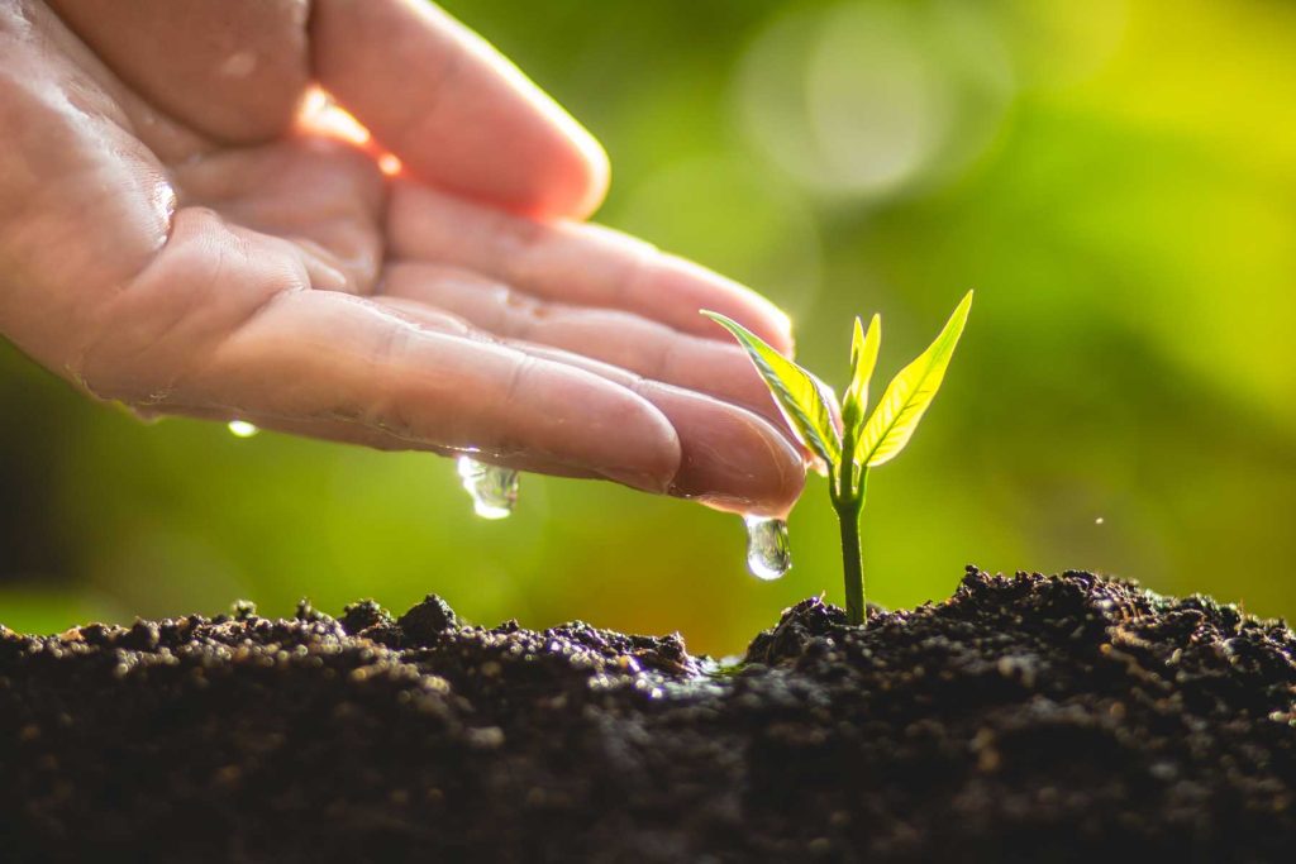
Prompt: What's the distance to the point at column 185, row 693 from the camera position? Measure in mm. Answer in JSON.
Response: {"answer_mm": 164}

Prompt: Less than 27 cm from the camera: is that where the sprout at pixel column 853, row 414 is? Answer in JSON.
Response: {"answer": true}

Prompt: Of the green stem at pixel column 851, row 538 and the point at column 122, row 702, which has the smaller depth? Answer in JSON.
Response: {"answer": "point at column 122, row 702"}

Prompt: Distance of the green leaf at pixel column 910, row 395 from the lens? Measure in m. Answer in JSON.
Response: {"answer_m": 0.189}

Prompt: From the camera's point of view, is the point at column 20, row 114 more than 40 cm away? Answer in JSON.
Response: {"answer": false}

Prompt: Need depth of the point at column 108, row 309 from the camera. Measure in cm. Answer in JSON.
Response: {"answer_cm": 19.8}

